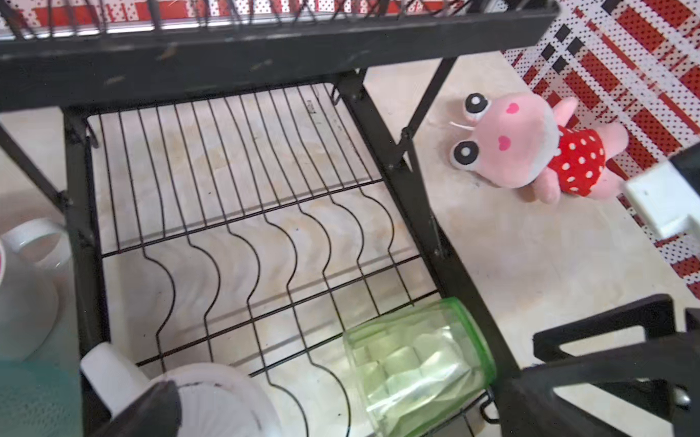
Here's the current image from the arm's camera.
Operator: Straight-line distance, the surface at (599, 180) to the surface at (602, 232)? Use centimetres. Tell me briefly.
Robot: 7.1 cm or so.
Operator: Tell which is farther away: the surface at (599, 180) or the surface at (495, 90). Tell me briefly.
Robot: Probably the surface at (495, 90).
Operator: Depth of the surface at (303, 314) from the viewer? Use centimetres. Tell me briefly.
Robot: Roughly 30.3 cm from the viewpoint.
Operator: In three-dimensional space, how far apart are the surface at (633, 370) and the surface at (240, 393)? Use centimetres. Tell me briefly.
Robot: 19.3 cm or so.
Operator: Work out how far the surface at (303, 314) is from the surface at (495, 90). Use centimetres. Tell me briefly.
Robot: Best guess: 45.9 cm.
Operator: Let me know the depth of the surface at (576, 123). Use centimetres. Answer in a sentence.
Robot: That's 59.4 cm.
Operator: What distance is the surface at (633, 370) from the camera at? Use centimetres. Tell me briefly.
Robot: Estimated at 16.8 cm.
